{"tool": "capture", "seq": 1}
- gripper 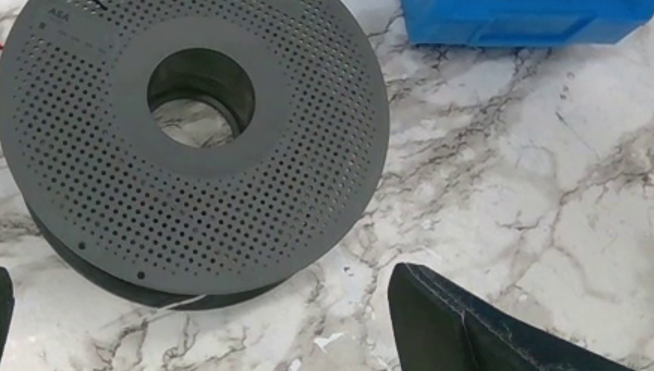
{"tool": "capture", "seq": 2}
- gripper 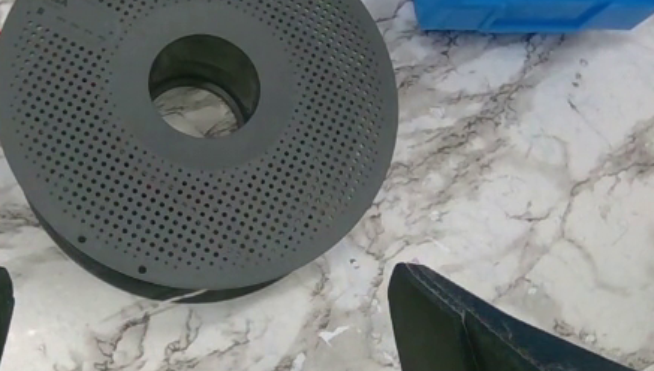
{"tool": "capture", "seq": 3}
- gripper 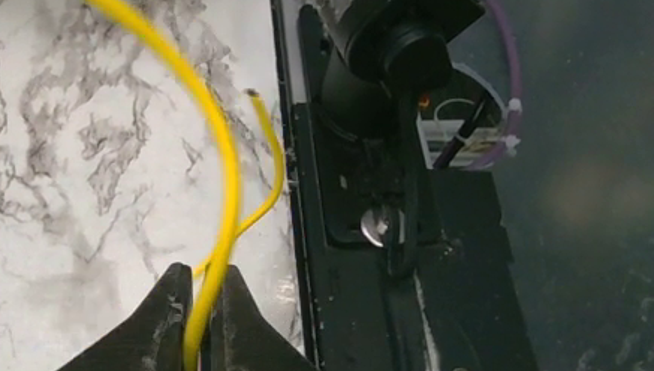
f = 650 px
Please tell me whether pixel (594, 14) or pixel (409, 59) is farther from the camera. pixel (594, 14)
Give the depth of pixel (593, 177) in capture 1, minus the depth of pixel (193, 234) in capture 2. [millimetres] 170
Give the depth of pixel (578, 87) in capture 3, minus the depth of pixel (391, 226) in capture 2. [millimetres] 111
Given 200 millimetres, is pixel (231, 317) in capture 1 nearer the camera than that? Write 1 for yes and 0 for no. 0
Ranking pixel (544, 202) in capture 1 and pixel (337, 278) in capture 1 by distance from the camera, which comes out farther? pixel (544, 202) in capture 1
